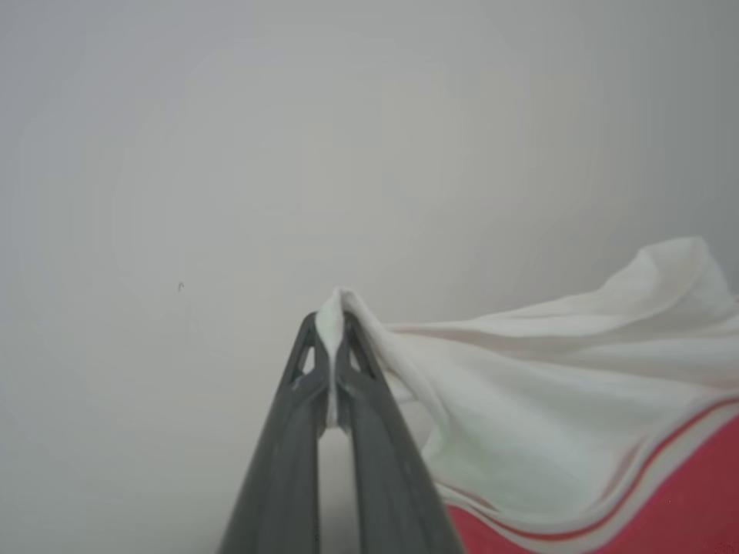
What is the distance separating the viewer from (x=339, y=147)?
0.44 meters

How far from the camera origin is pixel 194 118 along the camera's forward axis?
374 mm

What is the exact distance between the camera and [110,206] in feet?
1.17

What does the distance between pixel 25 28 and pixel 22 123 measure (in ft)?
0.30

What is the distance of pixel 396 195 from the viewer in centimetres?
46.7

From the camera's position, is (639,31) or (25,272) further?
(639,31)

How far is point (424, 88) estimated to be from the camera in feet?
1.53

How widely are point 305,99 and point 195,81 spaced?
4.66 inches

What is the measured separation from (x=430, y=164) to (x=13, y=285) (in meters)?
0.48

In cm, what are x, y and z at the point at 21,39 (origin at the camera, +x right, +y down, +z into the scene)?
(-33.6, -23.0, 30.7)

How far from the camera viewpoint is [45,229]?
33.8 centimetres

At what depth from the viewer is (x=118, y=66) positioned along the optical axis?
345 millimetres

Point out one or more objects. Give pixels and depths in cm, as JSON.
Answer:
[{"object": "plain pale wall", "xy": [148, 153], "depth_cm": 36.1}]

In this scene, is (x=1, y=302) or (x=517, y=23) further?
(x=517, y=23)

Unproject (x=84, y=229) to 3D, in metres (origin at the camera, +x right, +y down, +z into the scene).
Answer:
(-0.292, -0.048, 0.350)

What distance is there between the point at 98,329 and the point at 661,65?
79.5cm

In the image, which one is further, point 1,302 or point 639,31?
point 639,31

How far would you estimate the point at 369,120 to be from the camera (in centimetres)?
44.5
